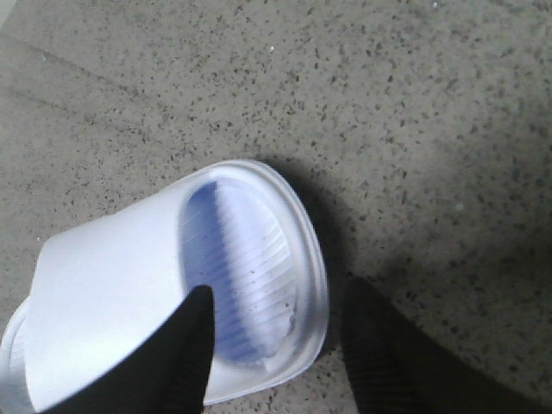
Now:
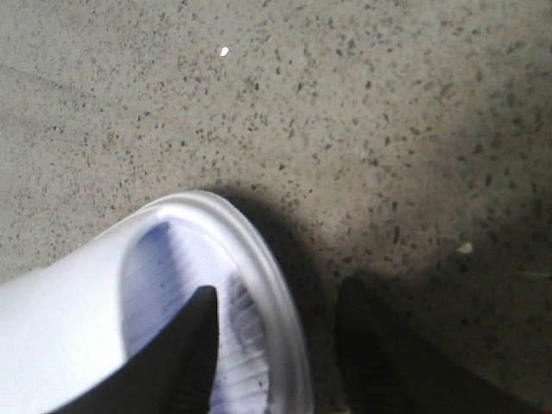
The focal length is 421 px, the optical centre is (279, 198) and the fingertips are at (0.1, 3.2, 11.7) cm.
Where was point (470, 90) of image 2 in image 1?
[471, 84]
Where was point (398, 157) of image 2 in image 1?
[409, 136]
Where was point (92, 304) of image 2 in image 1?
[156, 241]
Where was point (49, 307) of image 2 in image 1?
[119, 242]
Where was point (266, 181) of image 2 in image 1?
[299, 155]
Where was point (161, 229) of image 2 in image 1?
[213, 186]
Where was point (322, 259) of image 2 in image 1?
[341, 217]
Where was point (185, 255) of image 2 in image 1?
[229, 211]
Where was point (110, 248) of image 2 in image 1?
[170, 199]
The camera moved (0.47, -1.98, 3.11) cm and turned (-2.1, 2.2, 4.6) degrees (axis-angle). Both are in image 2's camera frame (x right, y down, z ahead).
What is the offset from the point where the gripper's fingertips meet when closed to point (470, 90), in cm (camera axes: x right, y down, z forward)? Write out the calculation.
Match in image 1: (471, 84)
Lens distortion: small
With the camera's turn undone = (471, 84) rotated by (2.1, -2.2, -4.6) degrees = (444, 55)
Parallax in y = 55 − 90 = -35 px
Pixels from centre = 55 − 198 = -143 px
Depth = (focal length × move down − pixels from centre × move ahead) ÷ parallax = (421 × (-1.98) − (-143) × 3.11) ÷ (-35) = (-833.58 − (-444.73)) ÷ (-35) = -388.85 ÷ (-35) = 11.1 cm
Right of the camera = (x − centre x) × depth ÷ focal length = (470 − 279) × 11.1 ÷ 421 = 5.0 cm
Down from the camera = (y − centre y) × depth ÷ focal length = (90 − 198) × 11.1 ÷ 421 = -2.8 cm
From the fingertips = (right, down, depth) − fingertips = (5.0, -2.8, 11.1) − (0.1, 3.2, 11.7) = (4.9, -6.0, -0.6) cm
Would closing now pinch that exact spot? no
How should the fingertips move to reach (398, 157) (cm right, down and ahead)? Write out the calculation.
Match in image 1: (409, 136)
Lens distortion: small
With the camera's turn undone = (409, 136) rotated by (2.1, -2.2, -4.6) degrees = (386, 111)
Parallax in y = 111 − 157 = -46 px
Pixels from centre = 111 − 198 = -87 px
Depth = (focal length × move down − pixels from centre × move ahead) ÷ parallax = (421 × (-1.98) − (-87) × 3.11) ÷ (-46) = (-833.58 − (-270.57)) ÷ (-46) = -563.01 ÷ (-46) = 12.2 cm
Right of the camera = (x − centre x) × depth ÷ focal length = (398 − 279) × 12.2 ÷ 421 = 3.4 cm
Down from the camera = (y − centre y) × depth ÷ focal length = (157 − 198) × 12.2 ÷ 421 = -1.2 cm
From the fingertips = (right, down, depth) − fingertips = (3.4, -1.2, 12.2) − (0.1, 3.2, 11.7) = (3.3, -4.4, 0.5) cm
Would closing now pinch that exact spot? no
